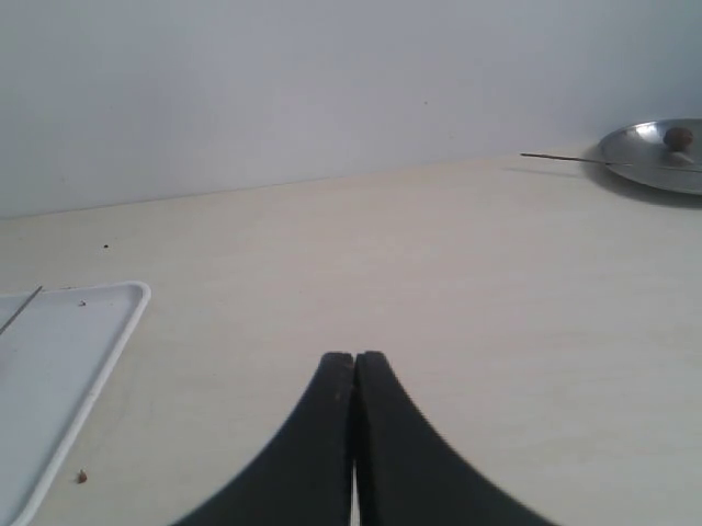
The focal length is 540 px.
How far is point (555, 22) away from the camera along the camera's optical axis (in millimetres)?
604

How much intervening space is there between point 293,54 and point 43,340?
0.380 meters

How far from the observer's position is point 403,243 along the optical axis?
0.528m

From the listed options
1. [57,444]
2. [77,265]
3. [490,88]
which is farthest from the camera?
[490,88]

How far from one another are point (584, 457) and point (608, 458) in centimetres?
1.3

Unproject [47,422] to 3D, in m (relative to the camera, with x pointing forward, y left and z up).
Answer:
(0.373, 0.206, -0.124)

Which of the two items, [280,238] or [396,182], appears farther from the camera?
[396,182]

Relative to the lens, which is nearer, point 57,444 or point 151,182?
point 57,444

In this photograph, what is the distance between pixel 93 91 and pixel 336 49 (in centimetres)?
27.7

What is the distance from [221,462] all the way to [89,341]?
18.3 centimetres

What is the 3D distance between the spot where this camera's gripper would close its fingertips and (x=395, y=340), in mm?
294

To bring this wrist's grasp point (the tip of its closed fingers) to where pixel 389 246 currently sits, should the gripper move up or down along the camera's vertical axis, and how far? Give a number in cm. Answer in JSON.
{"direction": "up", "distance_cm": 2.9}

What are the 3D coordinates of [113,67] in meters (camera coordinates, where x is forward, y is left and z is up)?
(0.602, 0.260, 0.192)

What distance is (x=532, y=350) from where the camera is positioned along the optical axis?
1.259ft

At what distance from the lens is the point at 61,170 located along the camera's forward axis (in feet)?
2.188

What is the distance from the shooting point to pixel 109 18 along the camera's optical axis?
22.59 inches

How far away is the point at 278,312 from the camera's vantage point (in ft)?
1.490

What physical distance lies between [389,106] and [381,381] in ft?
1.893

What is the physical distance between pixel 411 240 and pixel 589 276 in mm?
162

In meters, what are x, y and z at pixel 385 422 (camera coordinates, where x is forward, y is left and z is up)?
(0.086, -0.006, -0.029)

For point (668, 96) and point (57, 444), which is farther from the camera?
point (668, 96)

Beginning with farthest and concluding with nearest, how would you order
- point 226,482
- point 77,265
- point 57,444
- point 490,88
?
point 490,88 → point 77,265 → point 57,444 → point 226,482

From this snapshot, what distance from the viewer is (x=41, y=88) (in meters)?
0.610

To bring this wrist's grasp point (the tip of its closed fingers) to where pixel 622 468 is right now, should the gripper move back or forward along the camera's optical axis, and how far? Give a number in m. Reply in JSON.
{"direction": "forward", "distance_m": 0.178}

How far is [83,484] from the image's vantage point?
0.329 metres

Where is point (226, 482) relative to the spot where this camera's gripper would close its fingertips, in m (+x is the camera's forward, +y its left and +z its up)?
(0.200, 0.074, -0.108)

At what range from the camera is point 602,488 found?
29.0 cm
